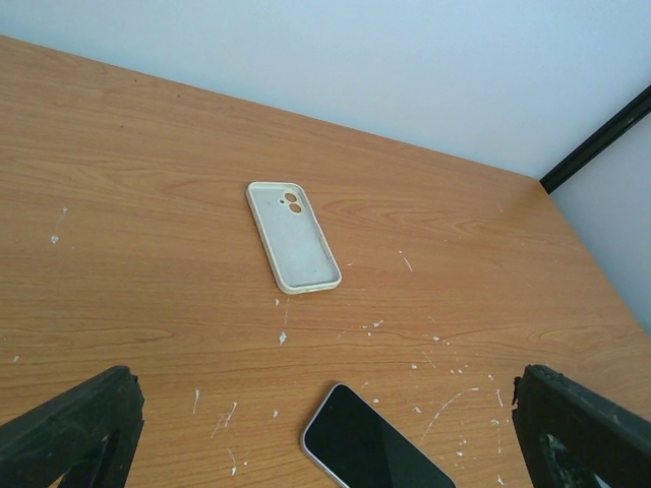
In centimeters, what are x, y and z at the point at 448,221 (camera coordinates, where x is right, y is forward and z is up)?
(20.0, 63.2, 3.8)

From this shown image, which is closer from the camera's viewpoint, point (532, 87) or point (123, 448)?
point (123, 448)

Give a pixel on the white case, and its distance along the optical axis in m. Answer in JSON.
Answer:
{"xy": [293, 236], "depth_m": 0.462}

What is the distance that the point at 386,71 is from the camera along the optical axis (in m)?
0.612

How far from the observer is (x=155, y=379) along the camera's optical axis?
1.019 ft

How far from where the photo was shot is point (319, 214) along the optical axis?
512 mm

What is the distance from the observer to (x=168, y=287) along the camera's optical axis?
1.187 feet

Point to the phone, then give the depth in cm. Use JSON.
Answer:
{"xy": [371, 447], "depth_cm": 34.7}

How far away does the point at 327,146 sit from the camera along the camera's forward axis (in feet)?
2.005

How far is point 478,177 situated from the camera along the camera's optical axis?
0.776m

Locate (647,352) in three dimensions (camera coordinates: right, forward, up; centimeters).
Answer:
(53.9, 65.2, -17.7)

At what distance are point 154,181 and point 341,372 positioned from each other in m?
0.280

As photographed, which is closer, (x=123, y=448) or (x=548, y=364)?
(x=123, y=448)

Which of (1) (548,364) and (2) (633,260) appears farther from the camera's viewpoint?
(2) (633,260)

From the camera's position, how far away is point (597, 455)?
66 millimetres

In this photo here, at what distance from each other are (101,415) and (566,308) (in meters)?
0.702

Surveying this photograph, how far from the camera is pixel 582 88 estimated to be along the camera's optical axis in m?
0.718

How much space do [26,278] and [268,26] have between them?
16.25 inches

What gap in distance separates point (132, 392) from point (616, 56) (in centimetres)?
87.9
